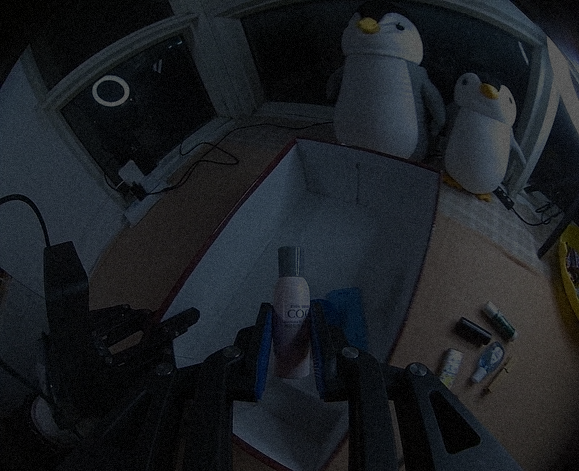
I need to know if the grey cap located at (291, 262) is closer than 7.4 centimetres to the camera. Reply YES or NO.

NO

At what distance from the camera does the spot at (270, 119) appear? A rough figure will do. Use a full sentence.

The camera sees the spot at (270, 119) at a depth of 53 centimetres.

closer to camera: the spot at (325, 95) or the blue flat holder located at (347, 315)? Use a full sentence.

Comparing the spot at (325, 95) and the blue flat holder located at (347, 315), the smaller distance from the camera belongs to the blue flat holder located at (347, 315).

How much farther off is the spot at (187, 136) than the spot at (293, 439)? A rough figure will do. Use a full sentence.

The camera's distance to the spot at (187, 136) is greater than its distance to the spot at (293, 439) by 36 centimetres.

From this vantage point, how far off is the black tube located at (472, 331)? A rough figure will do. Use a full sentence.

Measured from the camera, the black tube located at (472, 331) is 18 centimetres away.

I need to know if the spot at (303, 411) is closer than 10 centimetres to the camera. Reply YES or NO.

NO

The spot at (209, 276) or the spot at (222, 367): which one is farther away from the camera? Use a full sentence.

Looking at the spot at (209, 276) and the spot at (222, 367), the one further back is the spot at (209, 276).

